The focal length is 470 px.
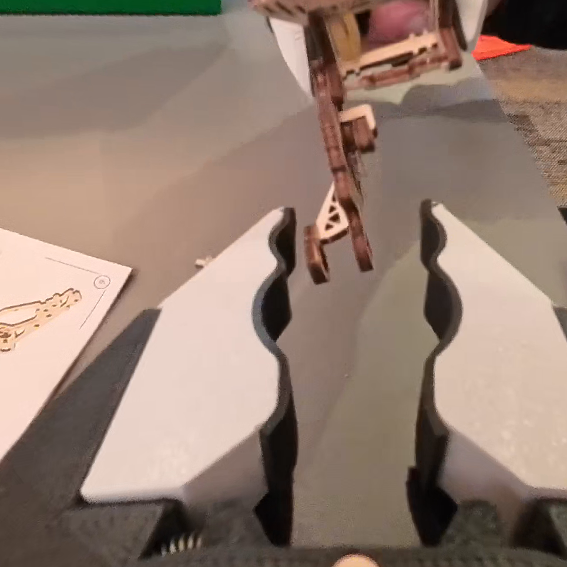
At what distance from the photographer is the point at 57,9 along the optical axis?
30.6cm

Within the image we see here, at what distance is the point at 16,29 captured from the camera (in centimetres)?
29.9

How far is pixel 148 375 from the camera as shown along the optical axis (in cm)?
8.4

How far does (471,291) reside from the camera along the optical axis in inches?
3.62

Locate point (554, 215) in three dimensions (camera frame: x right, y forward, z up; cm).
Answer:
(15.8, 25.0, 4.0)

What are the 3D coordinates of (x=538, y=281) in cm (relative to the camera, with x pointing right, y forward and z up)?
(13.3, 22.7, 0.2)

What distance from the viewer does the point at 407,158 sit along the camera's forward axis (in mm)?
267

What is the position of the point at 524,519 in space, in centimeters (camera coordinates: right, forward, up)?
(3.3, 6.0, -3.1)

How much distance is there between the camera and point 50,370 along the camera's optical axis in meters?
0.195

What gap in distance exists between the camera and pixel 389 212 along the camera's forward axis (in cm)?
24.5

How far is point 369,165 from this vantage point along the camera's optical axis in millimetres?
262

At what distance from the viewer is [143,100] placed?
0.905 feet
